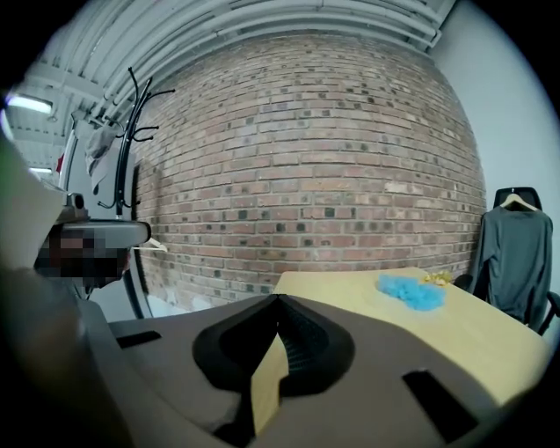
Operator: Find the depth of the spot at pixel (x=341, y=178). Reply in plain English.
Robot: The range from the camera to the spot at pixel (x=341, y=178) is 51.1 centimeters.
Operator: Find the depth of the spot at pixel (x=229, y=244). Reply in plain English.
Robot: The range from the camera to the spot at pixel (x=229, y=244) is 60.5 centimeters.
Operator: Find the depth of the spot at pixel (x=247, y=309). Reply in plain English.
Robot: The range from the camera to the spot at pixel (x=247, y=309) is 8.0 centimeters.
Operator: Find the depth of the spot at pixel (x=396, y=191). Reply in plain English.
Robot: The range from the camera to the spot at pixel (x=396, y=191) is 47.1 centimeters.
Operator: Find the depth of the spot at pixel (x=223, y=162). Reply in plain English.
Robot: The range from the camera to the spot at pixel (x=223, y=162) is 58.9 centimeters.
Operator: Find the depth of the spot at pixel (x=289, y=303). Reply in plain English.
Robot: The range from the camera to the spot at pixel (x=289, y=303) is 9.2 centimeters.
